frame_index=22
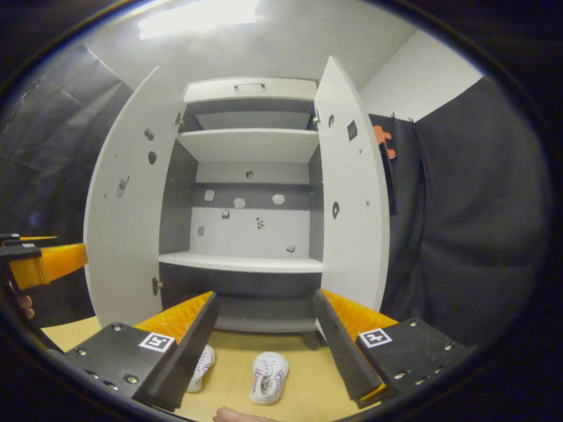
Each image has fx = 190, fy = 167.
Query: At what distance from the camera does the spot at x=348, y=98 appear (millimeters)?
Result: 302 mm
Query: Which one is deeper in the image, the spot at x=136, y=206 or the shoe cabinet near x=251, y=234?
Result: the shoe cabinet near x=251, y=234
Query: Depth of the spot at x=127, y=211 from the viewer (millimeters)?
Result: 314 mm
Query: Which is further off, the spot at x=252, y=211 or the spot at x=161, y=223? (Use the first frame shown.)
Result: the spot at x=252, y=211
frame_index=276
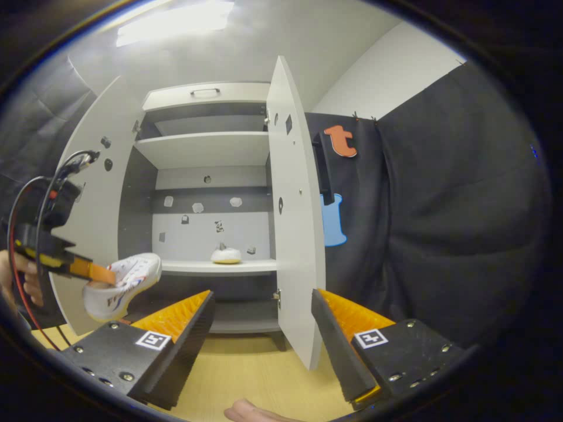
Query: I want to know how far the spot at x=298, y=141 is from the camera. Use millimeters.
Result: 282 mm
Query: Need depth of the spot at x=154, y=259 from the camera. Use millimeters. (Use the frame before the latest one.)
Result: 420 mm
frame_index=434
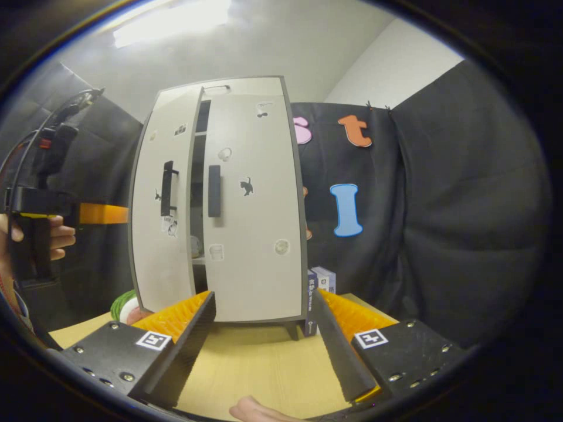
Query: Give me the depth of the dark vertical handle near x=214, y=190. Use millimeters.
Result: 427 mm
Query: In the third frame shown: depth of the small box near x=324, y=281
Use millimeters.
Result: 559 mm
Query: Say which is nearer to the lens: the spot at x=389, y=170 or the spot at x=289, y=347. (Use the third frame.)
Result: the spot at x=289, y=347
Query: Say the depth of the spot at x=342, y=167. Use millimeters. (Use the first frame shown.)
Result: 373 mm
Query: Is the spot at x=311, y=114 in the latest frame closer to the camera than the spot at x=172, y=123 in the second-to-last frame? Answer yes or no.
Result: no
